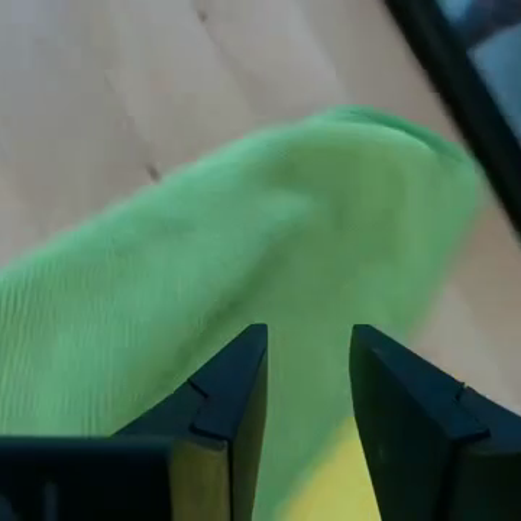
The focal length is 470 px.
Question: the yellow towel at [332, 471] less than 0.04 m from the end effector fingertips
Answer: no

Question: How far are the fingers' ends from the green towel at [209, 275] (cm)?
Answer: 6.0 cm

